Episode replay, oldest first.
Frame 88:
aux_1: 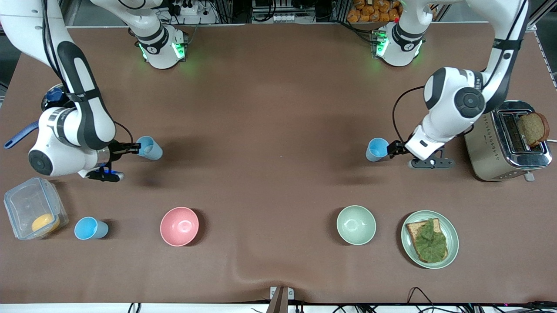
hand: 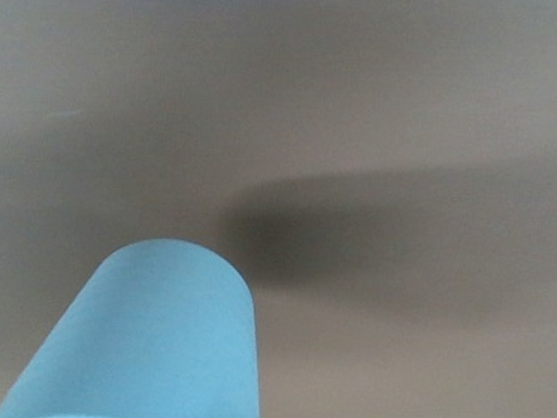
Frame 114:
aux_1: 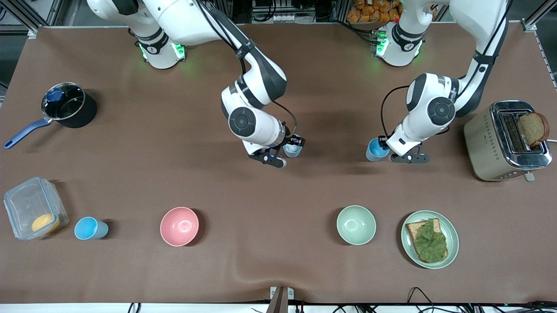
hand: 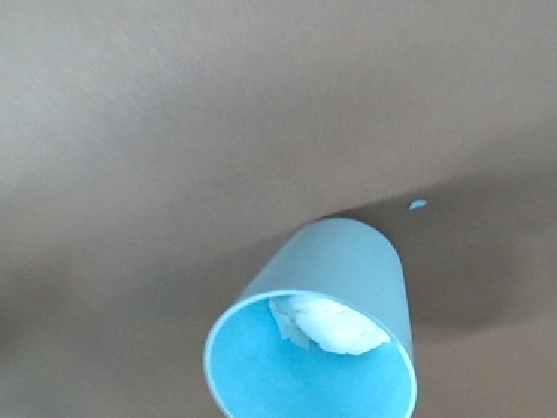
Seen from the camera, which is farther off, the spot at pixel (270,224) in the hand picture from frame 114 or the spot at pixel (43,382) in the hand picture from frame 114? the spot at pixel (43,382) in the hand picture from frame 114
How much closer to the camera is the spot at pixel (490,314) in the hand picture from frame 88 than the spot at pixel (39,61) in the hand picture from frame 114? 3.7 cm
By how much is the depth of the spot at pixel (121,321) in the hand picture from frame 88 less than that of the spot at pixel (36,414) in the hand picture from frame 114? 22.9 cm
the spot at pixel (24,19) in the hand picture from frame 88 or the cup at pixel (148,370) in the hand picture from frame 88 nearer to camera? the cup at pixel (148,370) in the hand picture from frame 88
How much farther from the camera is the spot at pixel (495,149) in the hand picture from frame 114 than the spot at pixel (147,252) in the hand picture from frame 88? 5.4 cm
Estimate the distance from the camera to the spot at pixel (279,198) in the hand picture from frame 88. 22.6 cm
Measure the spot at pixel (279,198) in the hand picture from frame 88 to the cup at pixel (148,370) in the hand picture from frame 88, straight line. 10.4 cm
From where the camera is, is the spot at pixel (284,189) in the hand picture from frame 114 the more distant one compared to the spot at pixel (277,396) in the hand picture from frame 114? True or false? true
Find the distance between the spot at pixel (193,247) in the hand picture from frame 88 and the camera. 19.0 cm
